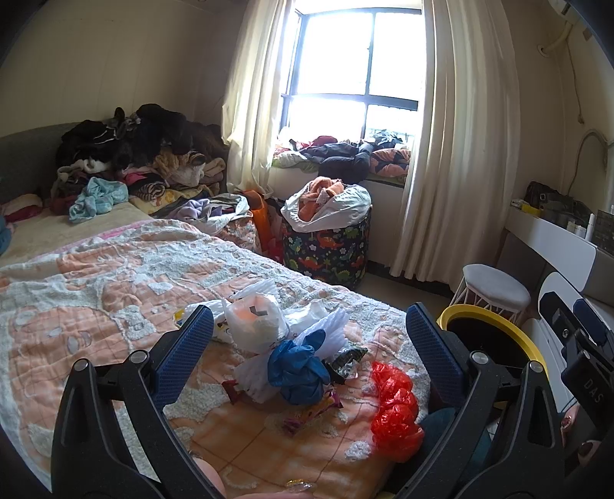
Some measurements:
Is the camera more than 300 cm away from the spot at pixel (244, 227)?
Answer: no
Quick check: how far is the spot at pixel (397, 349) from the crumpled blue glove at (297, 370)? Report lengths in centimeters. Reply in plain English.
Answer: I get 21 cm.
What distance is there between the dinosaur-print hamper at (326, 250) and the spot at pixel (459, 211)? Report lengths in centimeters. Reply in plain English.
Answer: 83 cm or so.
What is the distance between the camera and the spot at pixel (325, 116)? Report lengths in centimeters. Reply in plain English.
Answer: Close to 222 cm.
Out of the crumpled blue glove at (297, 370) and the dinosaur-print hamper at (326, 250), which one is the farther away? Reply in plain English.
Answer: The dinosaur-print hamper is the more distant one.
Any idea how far the white plastic bag at (255, 323) is from the red plastic bag at (395, 413)? Report lengths in centimeters. Reply in plain English.
Answer: The distance is about 17 cm.
